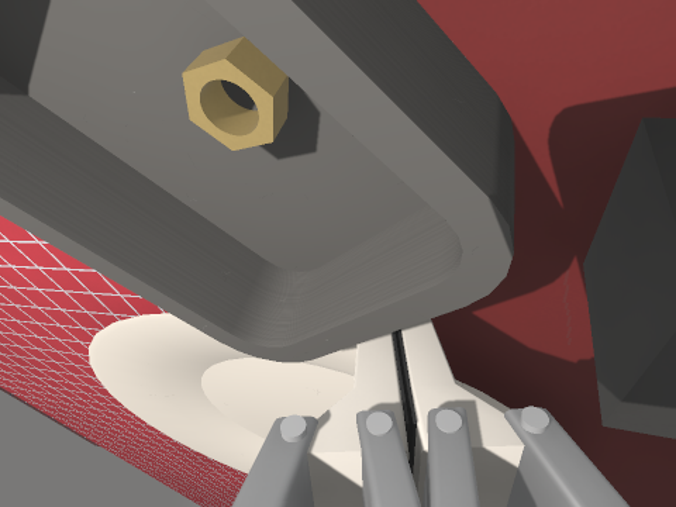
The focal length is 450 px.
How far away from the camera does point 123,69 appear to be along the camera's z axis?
0.292 feet

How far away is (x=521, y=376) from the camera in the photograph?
0.471ft

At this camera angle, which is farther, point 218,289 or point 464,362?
point 464,362

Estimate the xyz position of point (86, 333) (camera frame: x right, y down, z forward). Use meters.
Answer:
(-0.121, 0.038, 0.219)

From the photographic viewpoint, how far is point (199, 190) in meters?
0.111

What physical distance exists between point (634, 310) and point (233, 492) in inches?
18.59

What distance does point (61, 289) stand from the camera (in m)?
0.188

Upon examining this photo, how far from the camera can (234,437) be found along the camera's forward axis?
255 millimetres

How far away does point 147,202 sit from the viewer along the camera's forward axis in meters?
0.109

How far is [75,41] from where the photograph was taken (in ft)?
0.285

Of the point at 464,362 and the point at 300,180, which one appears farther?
the point at 464,362

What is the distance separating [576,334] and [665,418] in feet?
0.169

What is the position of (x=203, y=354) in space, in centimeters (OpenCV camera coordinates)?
(-5.1, 3.8, 17.3)

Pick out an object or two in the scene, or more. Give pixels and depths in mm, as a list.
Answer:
- tray (206, 213): 116 mm
- nut (223, 109): 85 mm

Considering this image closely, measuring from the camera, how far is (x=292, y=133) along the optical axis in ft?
0.295

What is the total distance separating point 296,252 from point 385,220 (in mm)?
29

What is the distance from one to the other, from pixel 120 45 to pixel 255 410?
18.0 cm

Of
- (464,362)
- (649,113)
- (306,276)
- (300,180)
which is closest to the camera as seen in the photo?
(649,113)
